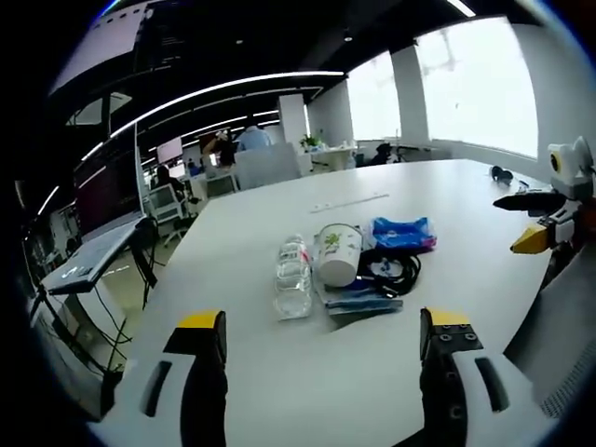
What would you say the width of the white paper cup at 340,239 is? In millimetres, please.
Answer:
55 millimetres.
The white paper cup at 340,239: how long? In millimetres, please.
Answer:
96 millimetres.
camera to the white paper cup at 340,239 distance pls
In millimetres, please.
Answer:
284 millimetres.
